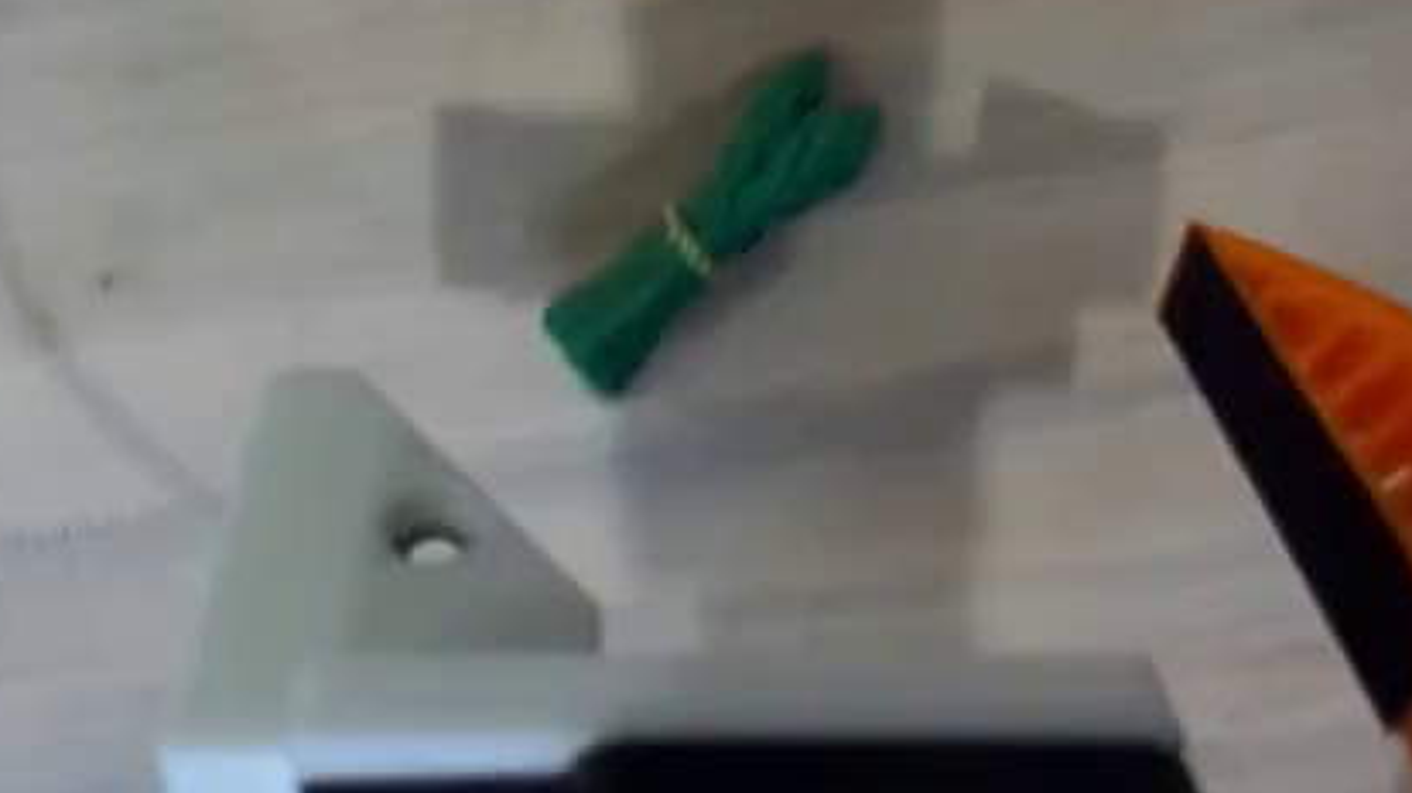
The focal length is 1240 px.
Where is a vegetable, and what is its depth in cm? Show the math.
Location: (712, 220)
Edges: (574, 364), (835, 103)
Size in pixels = sqrt((835 - 574)**2 + (364 - 103)**2) = 369 px
Real size ~ 9.0 cm
Distance from the camera = focal length * real size / size in pixels = 1240 * 9.0 / 369 = 30.2 cm
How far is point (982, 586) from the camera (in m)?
0.345
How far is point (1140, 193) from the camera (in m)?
0.318
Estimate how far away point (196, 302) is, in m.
0.330
